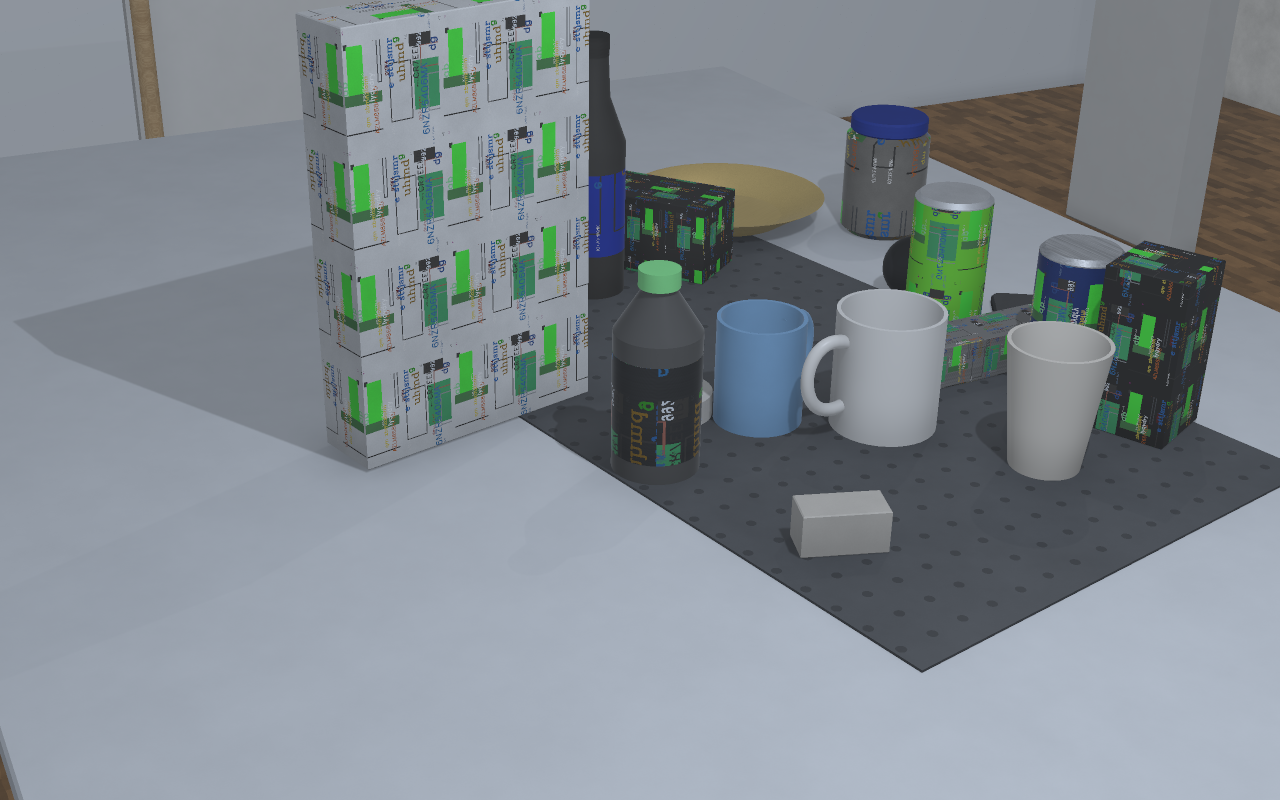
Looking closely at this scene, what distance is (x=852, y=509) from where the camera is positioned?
3.480 ft

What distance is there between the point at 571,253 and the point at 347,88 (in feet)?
0.80

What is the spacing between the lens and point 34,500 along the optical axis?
1119 mm

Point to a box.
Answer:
(446, 214)

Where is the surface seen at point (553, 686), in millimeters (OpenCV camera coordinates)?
(-50, 165, 937)

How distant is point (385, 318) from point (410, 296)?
0.079 feet

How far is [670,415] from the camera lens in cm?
112.7

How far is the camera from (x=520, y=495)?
113.7 cm

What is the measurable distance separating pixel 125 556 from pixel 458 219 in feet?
1.05

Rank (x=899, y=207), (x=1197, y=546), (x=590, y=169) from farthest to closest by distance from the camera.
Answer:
(x=899, y=207), (x=590, y=169), (x=1197, y=546)

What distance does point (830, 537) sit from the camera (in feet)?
3.48

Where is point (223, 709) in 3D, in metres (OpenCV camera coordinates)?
(-0.234, 0.174, 0.912)

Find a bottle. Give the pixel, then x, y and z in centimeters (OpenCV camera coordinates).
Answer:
[657, 381], at (1.2, -1.3, 111.4)

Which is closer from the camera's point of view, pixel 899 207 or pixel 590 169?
pixel 590 169

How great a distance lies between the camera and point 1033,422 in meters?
1.15

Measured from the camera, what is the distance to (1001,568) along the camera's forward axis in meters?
1.06

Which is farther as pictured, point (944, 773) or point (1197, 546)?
point (1197, 546)

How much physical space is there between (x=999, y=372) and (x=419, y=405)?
0.48 metres

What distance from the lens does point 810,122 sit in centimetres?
197.6
